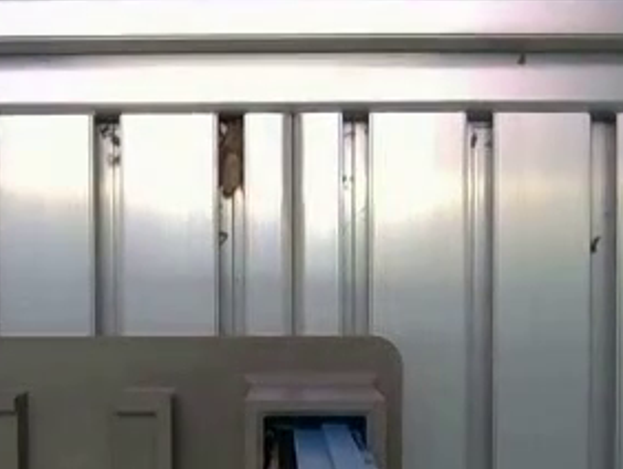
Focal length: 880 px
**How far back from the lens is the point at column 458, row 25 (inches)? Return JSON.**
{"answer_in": 11.3}

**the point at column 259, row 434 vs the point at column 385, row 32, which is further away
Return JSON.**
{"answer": "point at column 385, row 32"}

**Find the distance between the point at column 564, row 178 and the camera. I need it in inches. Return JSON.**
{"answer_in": 11.2}

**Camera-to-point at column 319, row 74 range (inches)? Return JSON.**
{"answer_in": 11.3}

